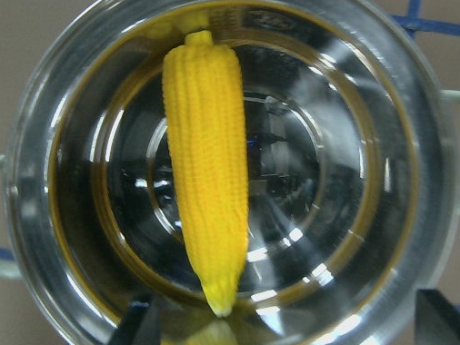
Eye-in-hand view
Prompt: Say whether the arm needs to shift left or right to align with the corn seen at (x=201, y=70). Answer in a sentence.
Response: I'm going with left.

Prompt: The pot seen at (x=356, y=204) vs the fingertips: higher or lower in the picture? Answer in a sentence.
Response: The pot seen at (x=356, y=204) is higher in the picture.

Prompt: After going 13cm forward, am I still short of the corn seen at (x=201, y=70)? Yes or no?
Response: No

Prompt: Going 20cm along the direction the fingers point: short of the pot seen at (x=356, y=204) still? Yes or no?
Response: No

